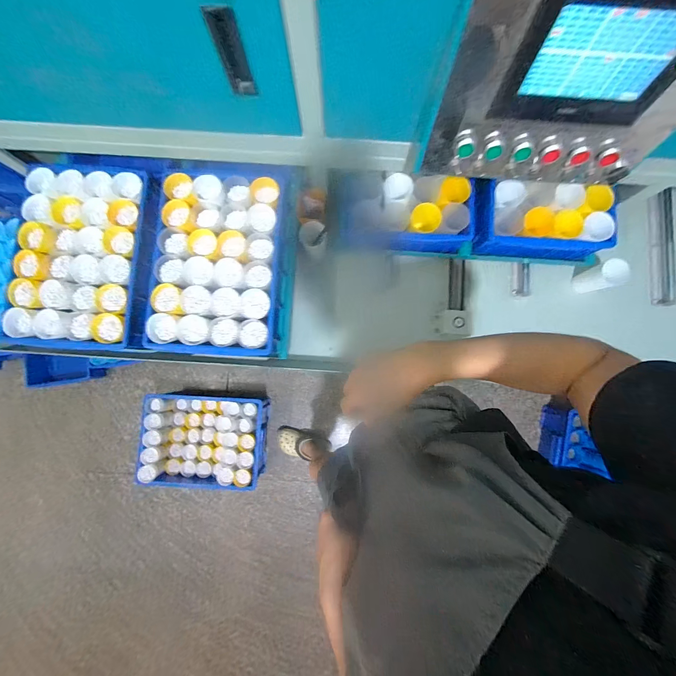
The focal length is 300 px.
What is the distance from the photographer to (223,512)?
4.269 feet

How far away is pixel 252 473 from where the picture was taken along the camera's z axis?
1147 mm

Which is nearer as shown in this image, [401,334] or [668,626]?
[668,626]

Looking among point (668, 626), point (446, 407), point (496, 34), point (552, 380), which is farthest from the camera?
point (446, 407)

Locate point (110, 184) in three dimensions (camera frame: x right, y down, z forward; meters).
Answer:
(-0.513, -0.346, 0.668)

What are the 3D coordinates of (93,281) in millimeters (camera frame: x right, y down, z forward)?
(-527, -122, 638)

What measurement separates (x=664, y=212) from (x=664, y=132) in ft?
1.618

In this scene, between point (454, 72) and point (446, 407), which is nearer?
point (454, 72)

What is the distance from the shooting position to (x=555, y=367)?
29.5 centimetres

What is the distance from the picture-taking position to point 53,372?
4.643ft

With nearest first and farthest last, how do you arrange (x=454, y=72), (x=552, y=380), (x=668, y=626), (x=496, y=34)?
1. (x=668, y=626)
2. (x=552, y=380)
3. (x=496, y=34)
4. (x=454, y=72)

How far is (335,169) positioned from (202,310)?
0.421m

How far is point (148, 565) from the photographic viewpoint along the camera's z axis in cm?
132.2

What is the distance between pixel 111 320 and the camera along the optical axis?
25.31 inches

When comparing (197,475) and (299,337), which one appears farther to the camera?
(197,475)

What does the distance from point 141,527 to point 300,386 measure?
941mm

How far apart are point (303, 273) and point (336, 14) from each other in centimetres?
46.5

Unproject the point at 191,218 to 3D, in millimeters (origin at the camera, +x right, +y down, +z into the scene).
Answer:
(-329, -268, 664)

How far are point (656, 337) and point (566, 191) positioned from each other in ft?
1.863

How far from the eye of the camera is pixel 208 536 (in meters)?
1.303

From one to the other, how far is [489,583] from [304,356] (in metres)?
0.608

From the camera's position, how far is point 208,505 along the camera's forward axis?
129.7cm

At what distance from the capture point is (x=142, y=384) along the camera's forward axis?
4.357 feet
